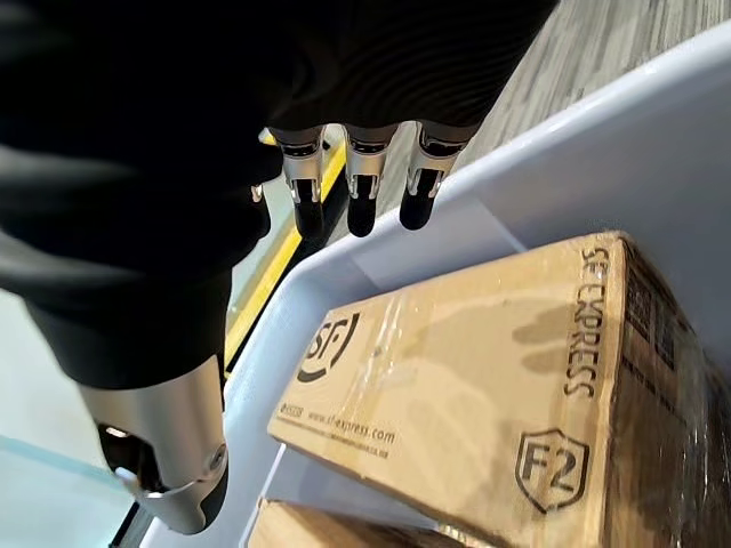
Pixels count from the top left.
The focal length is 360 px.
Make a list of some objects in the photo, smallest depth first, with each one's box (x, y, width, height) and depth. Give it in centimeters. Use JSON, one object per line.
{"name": "white plastic bin", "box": [143, 23, 588, 525], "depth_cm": 12.2}
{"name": "brown cardboard box", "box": [270, 233, 436, 314], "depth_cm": 12.9}

